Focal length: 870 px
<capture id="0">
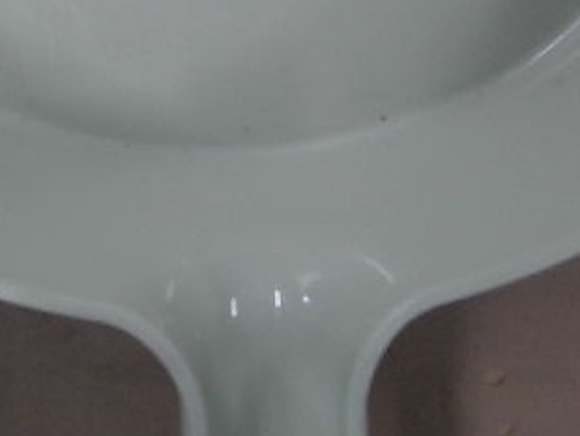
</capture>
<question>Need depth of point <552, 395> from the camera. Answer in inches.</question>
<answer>8.7</answer>
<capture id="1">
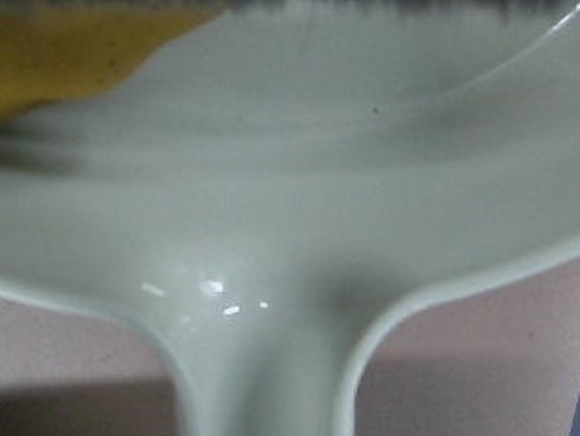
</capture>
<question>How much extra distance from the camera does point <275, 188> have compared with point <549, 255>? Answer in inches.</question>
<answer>1.2</answer>
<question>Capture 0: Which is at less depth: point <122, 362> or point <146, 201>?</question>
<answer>point <146, 201></answer>
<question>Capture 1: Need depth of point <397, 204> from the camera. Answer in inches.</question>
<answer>6.6</answer>
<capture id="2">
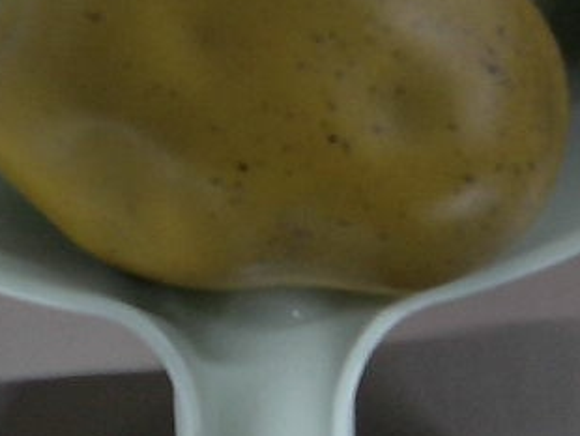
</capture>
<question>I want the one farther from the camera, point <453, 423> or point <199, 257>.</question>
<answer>point <453, 423></answer>
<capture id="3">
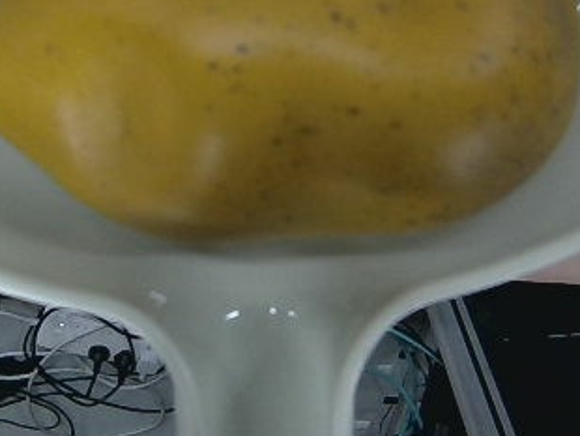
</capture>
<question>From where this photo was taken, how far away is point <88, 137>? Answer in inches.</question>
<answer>4.7</answer>
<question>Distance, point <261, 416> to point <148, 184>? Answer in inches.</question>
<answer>1.7</answer>
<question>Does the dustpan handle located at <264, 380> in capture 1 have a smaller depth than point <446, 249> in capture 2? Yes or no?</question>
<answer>no</answer>
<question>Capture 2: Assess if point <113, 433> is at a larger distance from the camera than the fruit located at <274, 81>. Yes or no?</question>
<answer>yes</answer>
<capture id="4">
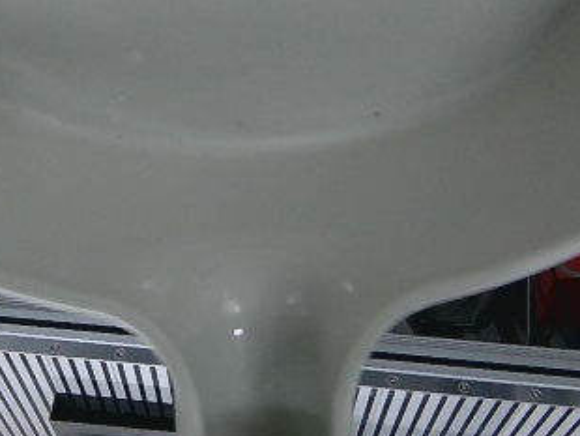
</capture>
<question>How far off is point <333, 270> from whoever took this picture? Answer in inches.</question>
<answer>6.1</answer>
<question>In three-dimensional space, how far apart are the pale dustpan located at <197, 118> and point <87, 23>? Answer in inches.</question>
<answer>1.2</answer>
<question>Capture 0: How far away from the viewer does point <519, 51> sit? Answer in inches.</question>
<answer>7.7</answer>
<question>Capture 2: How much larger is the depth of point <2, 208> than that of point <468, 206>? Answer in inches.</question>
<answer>1.2</answer>
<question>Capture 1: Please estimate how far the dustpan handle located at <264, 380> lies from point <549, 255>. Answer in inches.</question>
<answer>1.9</answer>
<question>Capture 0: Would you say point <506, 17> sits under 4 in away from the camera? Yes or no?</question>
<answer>no</answer>
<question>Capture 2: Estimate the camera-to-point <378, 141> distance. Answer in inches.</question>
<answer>4.4</answer>
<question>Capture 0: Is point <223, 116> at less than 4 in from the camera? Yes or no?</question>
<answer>no</answer>
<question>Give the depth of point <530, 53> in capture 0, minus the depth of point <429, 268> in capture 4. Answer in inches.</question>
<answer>1.7</answer>
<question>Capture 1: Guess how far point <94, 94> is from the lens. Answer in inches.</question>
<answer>6.3</answer>
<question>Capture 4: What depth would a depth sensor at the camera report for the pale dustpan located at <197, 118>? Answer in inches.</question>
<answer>7.4</answer>
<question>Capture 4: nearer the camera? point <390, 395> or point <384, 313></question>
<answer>point <384, 313></answer>
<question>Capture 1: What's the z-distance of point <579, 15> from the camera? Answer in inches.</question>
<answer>7.3</answer>
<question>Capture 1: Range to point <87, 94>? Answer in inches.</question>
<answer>6.3</answer>
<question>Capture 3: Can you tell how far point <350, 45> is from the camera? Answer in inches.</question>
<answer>4.6</answer>
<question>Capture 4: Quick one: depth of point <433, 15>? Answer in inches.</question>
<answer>7.4</answer>
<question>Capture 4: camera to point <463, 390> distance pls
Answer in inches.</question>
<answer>40.1</answer>
